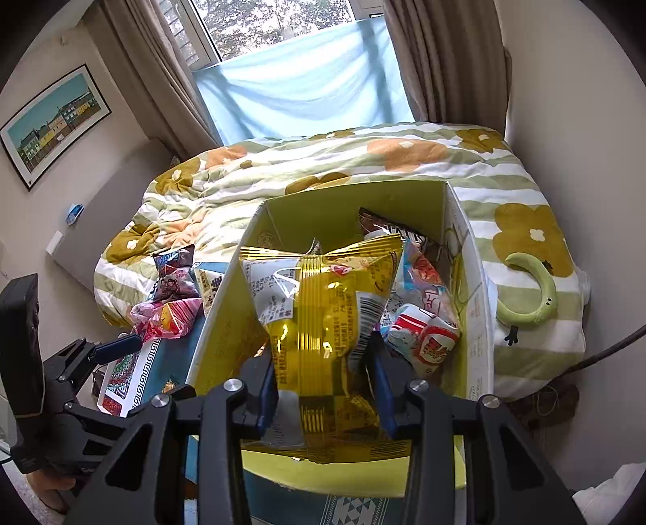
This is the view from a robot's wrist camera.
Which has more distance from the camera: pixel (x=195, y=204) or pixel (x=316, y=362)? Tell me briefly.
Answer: Farther: pixel (x=195, y=204)
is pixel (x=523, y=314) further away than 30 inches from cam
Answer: no
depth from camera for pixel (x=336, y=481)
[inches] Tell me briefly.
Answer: Depth: 5.2 inches.
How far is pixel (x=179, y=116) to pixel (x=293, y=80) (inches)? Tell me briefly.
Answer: About 28.9 inches apart.
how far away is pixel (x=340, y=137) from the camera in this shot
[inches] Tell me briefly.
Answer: Maybe 40.0 inches.
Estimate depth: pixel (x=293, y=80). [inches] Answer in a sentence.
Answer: I'd say 42.9 inches.
